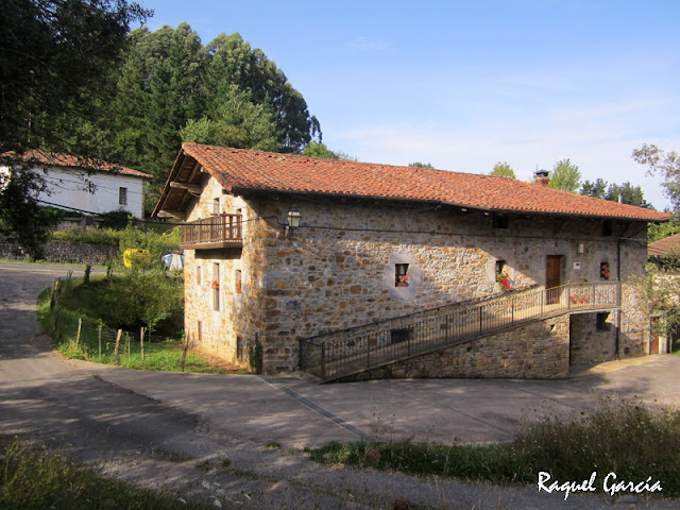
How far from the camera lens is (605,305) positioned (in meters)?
17.8

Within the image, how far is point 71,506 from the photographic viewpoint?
4508 millimetres

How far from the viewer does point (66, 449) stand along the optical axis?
22.5ft

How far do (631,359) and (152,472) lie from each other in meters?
19.9

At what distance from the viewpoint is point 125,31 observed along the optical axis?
8.52 meters

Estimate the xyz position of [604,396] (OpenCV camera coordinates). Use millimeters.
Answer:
(7182, 3858, 13500)

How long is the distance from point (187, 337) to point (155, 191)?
22.1 meters

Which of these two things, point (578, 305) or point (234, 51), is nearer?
point (578, 305)

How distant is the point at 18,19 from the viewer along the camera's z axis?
659cm

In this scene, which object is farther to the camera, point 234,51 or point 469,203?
point 234,51

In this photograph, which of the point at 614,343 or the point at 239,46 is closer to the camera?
the point at 614,343

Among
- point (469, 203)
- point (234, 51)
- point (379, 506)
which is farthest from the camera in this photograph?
point (234, 51)

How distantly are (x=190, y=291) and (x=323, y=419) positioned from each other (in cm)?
1161

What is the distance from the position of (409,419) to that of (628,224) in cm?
1552

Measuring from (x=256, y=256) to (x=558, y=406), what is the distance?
8.25 m

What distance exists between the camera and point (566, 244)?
18.4m

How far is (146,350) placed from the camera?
56.2 ft

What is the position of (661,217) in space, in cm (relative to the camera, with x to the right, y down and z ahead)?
(1271, -149, 1962)

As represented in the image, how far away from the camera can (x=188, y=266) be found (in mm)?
19312

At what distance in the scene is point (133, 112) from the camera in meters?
39.6

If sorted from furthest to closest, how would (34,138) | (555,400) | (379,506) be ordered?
(555,400), (34,138), (379,506)

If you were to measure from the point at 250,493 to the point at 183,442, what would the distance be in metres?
2.23

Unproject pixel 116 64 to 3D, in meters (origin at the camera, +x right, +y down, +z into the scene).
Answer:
(-4.00, -3.41, 8.88)
